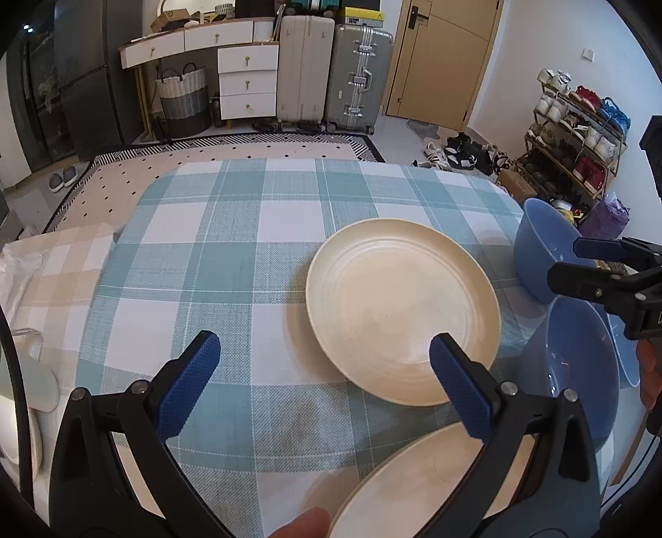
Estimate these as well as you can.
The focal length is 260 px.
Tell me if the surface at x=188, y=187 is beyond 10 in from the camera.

Yes.

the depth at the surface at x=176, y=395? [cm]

6.8 cm.

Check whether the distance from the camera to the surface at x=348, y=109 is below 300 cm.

Yes.

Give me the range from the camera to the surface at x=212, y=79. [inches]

61.0 in.

